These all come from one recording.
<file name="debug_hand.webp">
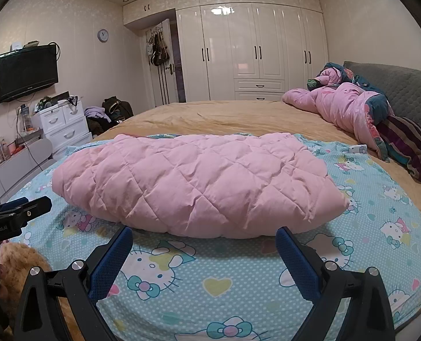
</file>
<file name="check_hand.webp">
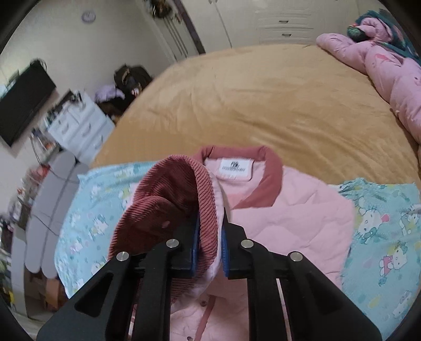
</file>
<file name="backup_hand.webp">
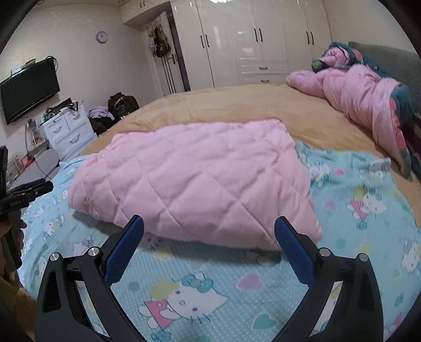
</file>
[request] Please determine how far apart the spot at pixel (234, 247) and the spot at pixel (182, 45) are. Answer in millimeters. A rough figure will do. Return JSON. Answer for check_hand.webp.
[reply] {"answer_mm": 3102}
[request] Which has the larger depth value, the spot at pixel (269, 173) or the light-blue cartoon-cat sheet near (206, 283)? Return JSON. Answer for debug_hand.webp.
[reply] {"answer": "spot at pixel (269, 173)"}
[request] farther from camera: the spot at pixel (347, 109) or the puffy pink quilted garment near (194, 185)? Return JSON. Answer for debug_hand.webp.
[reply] {"answer": "spot at pixel (347, 109)"}
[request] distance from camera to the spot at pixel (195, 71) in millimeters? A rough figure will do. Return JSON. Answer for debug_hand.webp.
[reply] {"answer_mm": 2474}
